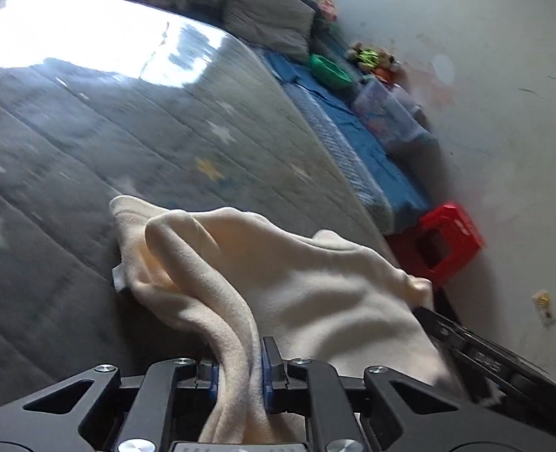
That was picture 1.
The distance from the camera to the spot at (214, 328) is 13 centimetres.
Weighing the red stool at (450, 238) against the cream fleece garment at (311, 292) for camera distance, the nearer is the cream fleece garment.
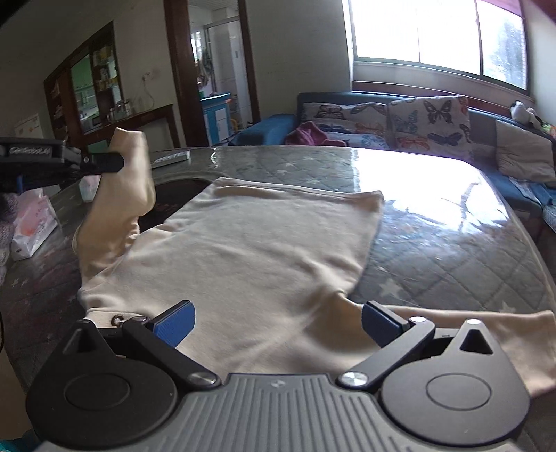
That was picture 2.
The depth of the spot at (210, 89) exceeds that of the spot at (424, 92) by 172 centimetres.
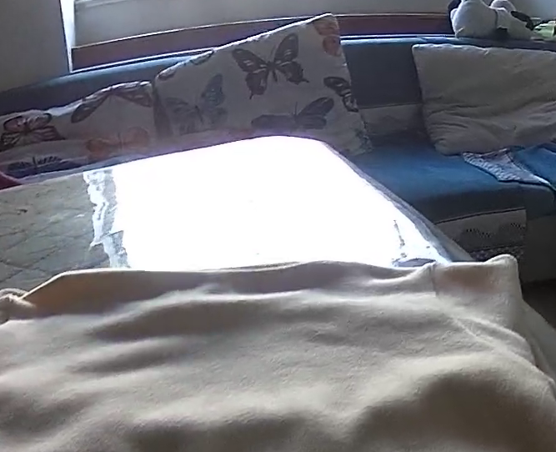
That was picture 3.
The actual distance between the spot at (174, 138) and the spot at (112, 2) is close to 104 centimetres.
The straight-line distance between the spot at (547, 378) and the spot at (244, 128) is 175 centimetres.
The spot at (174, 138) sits 188 centimetres from the camera.
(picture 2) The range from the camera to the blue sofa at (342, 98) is 160 centimetres.
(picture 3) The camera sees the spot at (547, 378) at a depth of 19 centimetres.
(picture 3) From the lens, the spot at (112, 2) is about 251 centimetres away.
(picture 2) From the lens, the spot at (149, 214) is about 40 centimetres away.
